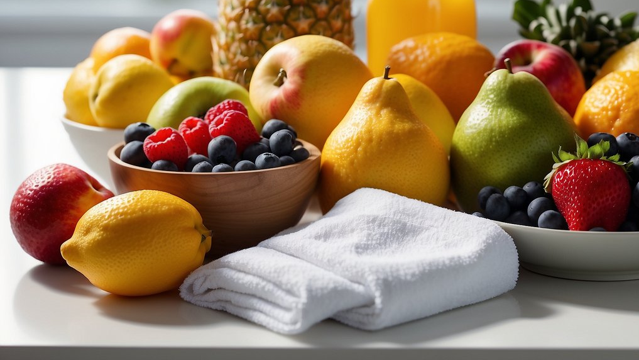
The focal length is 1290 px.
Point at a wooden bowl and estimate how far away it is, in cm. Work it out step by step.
Location: (232, 196)
Edges: (114, 185), (306, 203)
Apparent span = √((306 - 114)² + (203 - 185)²) = 193 px
Actual span ≈ 12.2 cm
Distance = focal length · actual span / apparent span = 1290 · 12.2 / 193 = 81.5 cm
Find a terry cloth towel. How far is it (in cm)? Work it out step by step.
Location: (360, 266)
Edges: (180, 289), (514, 248)
Apparent span = √((514 - 180)² + (289 - 248)²) = 337 px
Actual span ≈ 19.6 cm
Distance = focal length · actual span / apparent span = 1290 · 19.6 / 337 = 75.0 cm
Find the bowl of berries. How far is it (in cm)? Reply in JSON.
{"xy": [608, 213], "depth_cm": 78.1}
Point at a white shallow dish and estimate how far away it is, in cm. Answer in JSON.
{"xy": [616, 247], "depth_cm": 76.7}
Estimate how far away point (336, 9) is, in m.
1.097
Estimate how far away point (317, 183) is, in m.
0.870
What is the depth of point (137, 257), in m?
0.748
